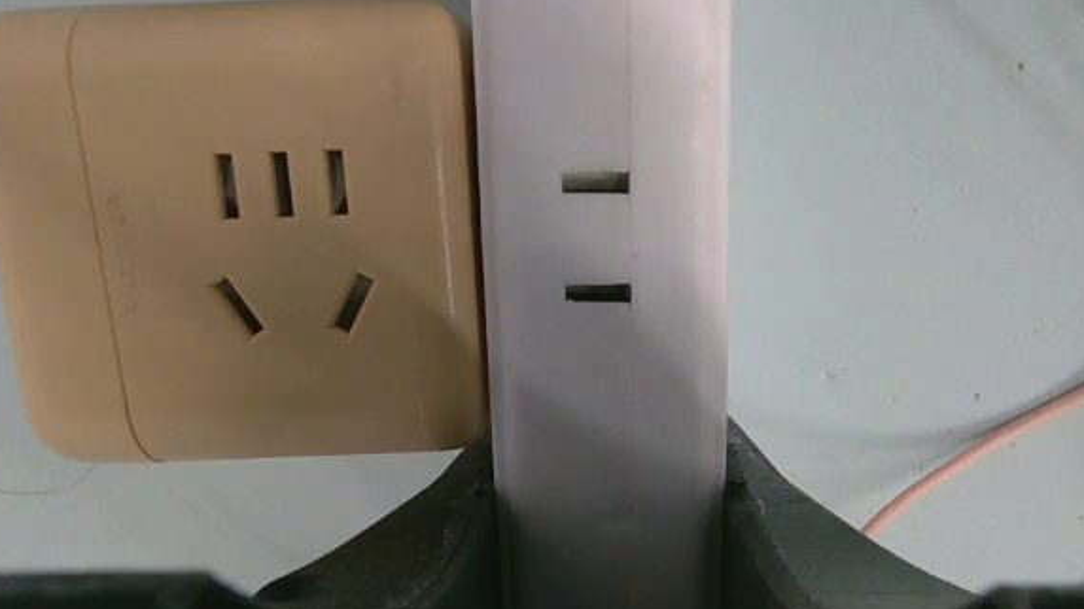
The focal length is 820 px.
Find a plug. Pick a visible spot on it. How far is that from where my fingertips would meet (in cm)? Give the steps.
Where the fingertips would meet: at (619, 438), depth ~ 14.9 cm
Plug: at (218, 144), depth ~ 9.1 cm
Ahead = object depth - fingertip depth = 9.1 - 14.9 = -5.8 cm
Right of the fingertips ~ -4.5 cm
Down from the fingertips ~ -4.0 cm
Straight-line distance = sqrt(ahead**2 + right**2 + down**2) = sqrt((-5.8)**2 + (-4.5)**2 + (-4.0)**2) = 8.4 cm
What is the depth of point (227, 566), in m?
0.229
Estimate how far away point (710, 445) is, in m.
0.102
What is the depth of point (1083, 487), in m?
0.177
